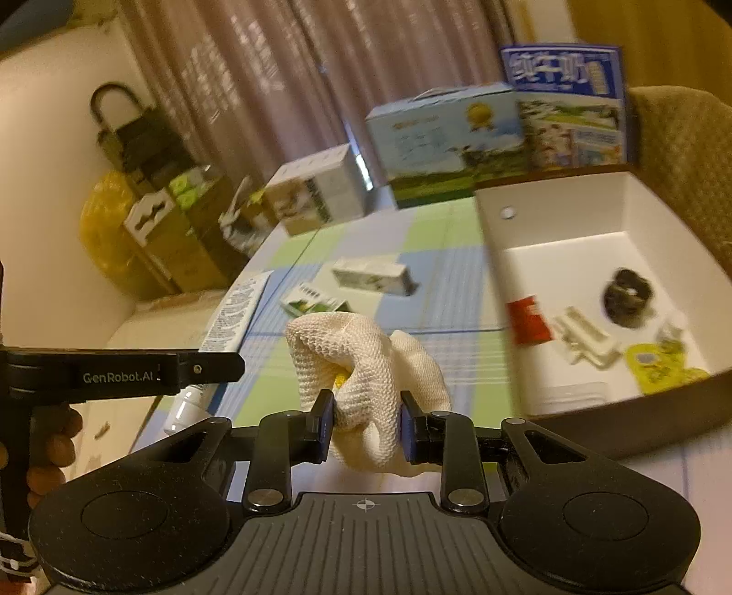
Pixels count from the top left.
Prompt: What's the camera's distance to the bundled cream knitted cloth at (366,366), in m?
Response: 0.130 metres.

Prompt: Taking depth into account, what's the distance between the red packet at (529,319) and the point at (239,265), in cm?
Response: 126.4 centimetres.

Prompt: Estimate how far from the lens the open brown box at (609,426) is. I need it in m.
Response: 0.180 metres.

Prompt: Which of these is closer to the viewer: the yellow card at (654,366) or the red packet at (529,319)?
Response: The yellow card.

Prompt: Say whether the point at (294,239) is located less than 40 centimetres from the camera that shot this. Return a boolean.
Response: False

